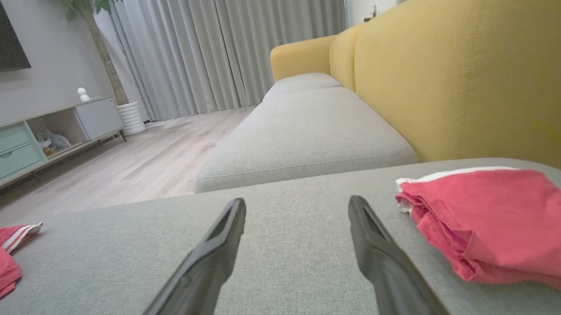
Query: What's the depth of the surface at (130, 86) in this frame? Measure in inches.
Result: 142 in or so.
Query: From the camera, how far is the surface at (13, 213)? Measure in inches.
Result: Roughly 61 in.
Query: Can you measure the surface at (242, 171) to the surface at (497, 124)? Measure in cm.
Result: My estimate is 55 cm.
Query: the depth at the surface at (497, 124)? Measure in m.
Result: Looks like 0.49 m.
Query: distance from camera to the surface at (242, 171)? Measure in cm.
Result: Its depth is about 63 cm.
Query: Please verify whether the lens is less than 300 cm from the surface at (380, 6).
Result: yes
